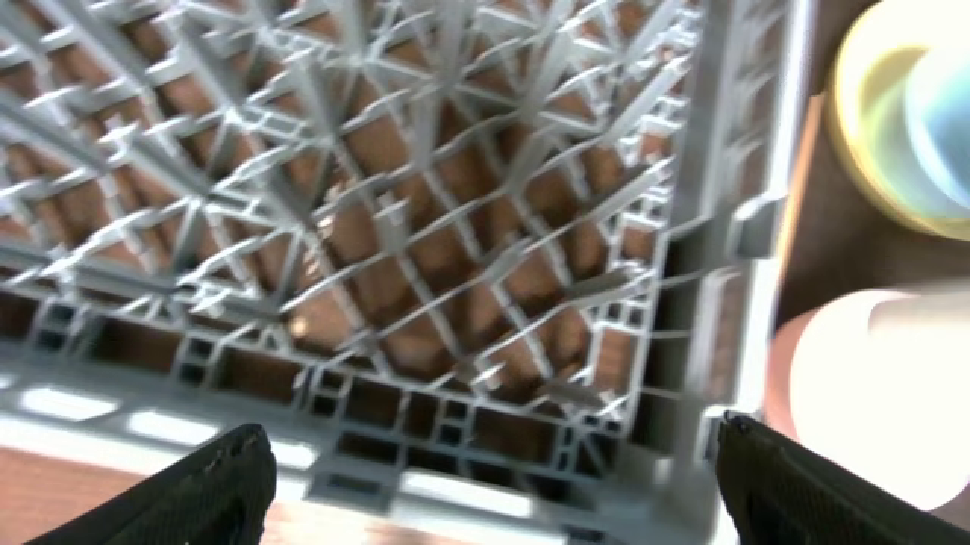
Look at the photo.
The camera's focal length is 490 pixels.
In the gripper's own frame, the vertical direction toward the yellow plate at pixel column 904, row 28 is up.
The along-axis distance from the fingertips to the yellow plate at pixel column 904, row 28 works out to 32 cm.
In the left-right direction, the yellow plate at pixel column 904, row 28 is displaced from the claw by 29 cm right.
